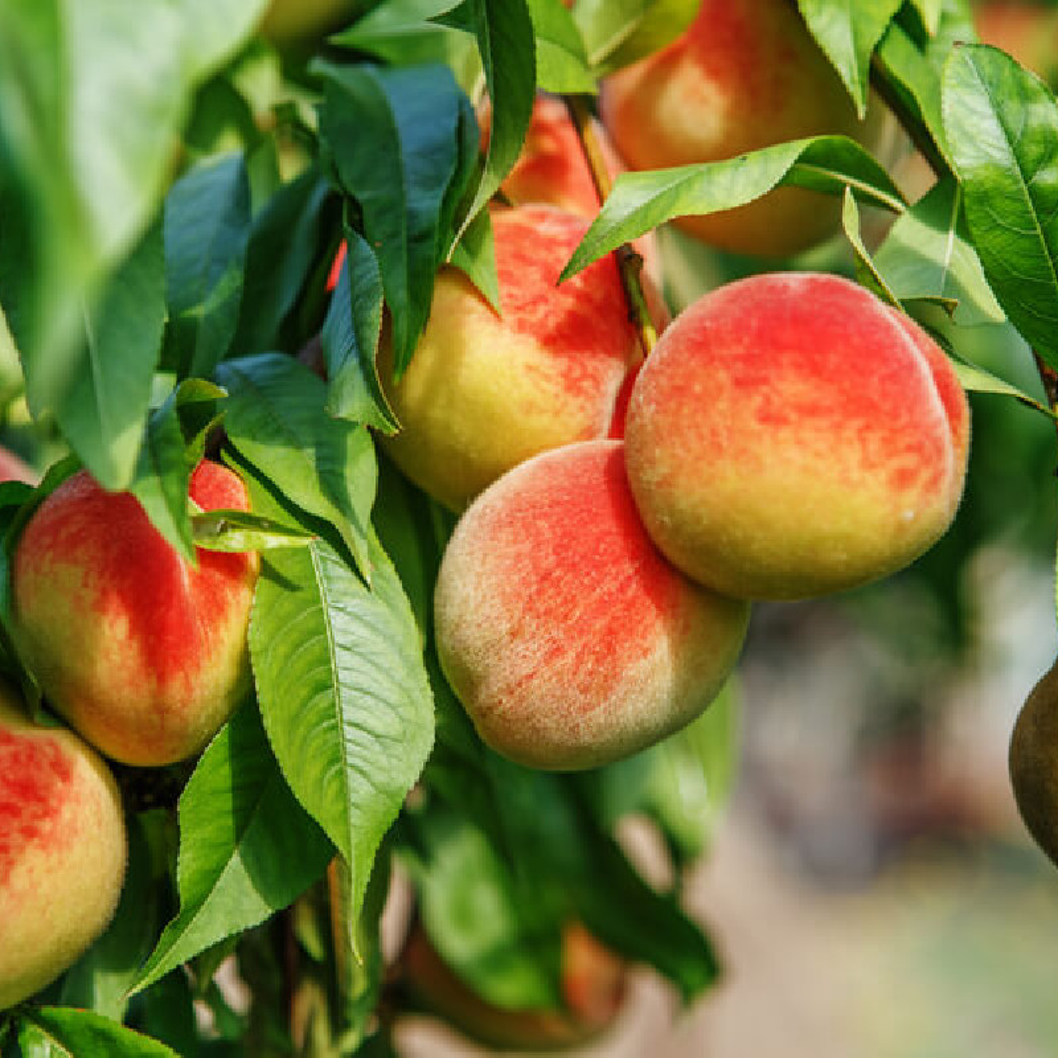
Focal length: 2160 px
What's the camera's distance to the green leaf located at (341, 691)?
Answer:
Approx. 17.4 inches
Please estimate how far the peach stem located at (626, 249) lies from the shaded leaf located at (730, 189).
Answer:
Approx. 1.6 inches
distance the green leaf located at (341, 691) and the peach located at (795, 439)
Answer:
Approx. 4.2 inches
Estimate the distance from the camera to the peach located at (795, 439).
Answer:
Approx. 16.8 inches
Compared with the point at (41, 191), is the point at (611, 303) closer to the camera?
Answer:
No
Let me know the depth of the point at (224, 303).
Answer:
Approx. 19.7 inches
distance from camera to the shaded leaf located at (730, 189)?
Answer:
Approx. 17.9 inches
